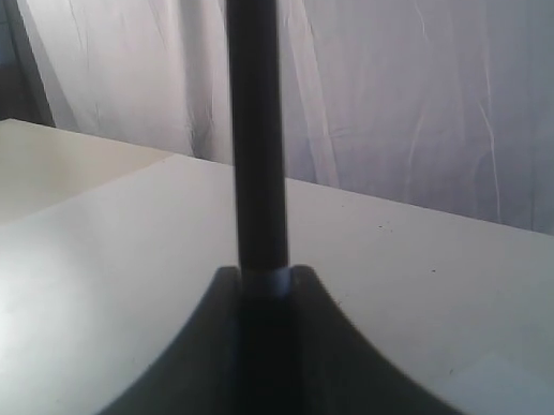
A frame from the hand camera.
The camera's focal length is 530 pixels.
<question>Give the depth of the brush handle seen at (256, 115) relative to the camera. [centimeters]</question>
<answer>9.1 cm.</answer>
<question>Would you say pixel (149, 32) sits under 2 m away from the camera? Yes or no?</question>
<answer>Yes.</answer>
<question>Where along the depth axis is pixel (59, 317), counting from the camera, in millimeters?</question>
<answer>708 mm.</answer>
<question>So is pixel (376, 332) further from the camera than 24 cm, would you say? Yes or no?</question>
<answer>Yes.</answer>
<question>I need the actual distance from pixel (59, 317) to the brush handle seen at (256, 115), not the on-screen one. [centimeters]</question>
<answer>69.9 cm.</answer>
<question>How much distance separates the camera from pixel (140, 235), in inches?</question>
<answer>35.8 in.</answer>
